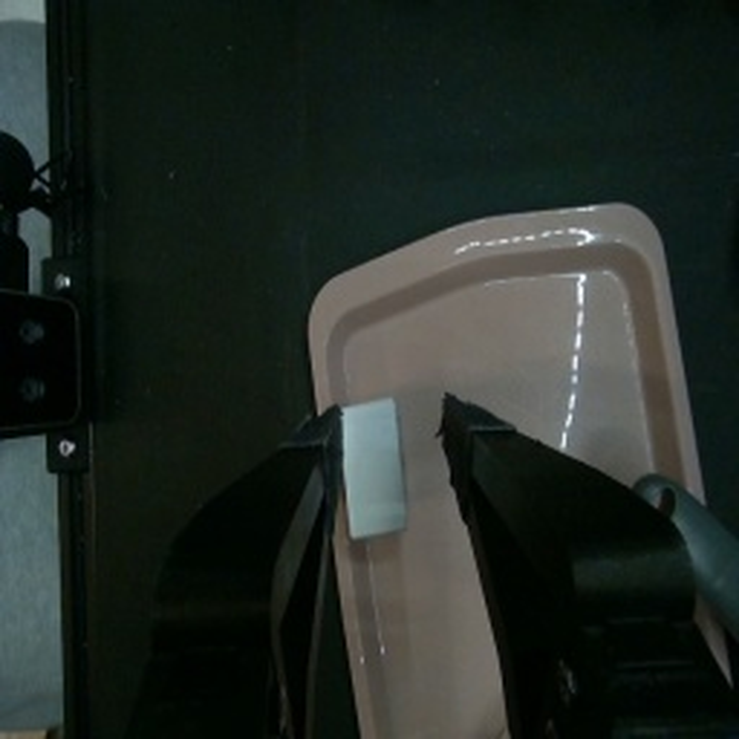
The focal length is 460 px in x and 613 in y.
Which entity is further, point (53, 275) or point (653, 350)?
point (53, 275)

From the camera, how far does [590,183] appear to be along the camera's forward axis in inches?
8.20

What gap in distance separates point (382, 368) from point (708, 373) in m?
0.147

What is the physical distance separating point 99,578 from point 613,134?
11.88 inches

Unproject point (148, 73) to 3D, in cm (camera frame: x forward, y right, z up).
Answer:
(23.8, -11.8, 11.7)

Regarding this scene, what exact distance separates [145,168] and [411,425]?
0.171 metres

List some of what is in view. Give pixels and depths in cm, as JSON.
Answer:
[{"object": "pink tray", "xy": [549, 376], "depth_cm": 20.5}]

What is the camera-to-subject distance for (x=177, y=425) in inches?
9.03

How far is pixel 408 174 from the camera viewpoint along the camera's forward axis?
0.219 metres

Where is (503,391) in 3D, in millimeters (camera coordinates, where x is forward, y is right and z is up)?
(206, 60, -8)

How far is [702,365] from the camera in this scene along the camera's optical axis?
20.2 cm

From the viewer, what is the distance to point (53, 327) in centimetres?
22.3

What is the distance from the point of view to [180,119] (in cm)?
23.5

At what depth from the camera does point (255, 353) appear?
0.744ft

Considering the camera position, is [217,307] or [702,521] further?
[217,307]

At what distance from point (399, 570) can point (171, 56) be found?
228 millimetres

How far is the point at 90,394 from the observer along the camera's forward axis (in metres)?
0.233

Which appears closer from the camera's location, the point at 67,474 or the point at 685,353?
the point at 685,353
